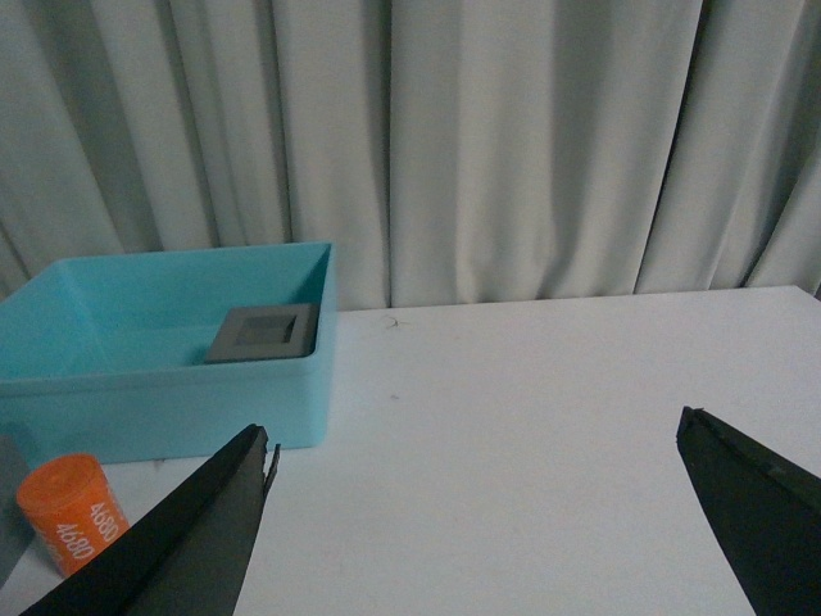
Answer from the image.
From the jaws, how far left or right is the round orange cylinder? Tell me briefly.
22.6 centimetres left, roughly.
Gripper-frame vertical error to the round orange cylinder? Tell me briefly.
19.2 centimetres down in the tool frame.
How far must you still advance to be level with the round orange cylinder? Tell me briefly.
14.1 centimetres in the pointing direction.
